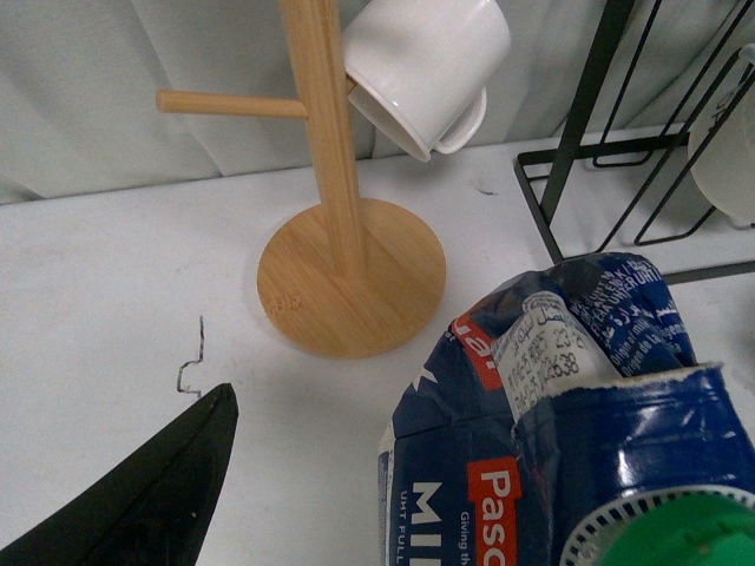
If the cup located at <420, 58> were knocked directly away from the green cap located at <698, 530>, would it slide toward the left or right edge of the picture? left
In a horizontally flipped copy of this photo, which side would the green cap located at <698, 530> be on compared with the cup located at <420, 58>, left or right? left
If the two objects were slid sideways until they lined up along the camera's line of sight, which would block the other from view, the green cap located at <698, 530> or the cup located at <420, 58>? the green cap
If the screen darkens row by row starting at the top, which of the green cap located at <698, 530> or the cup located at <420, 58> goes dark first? the cup
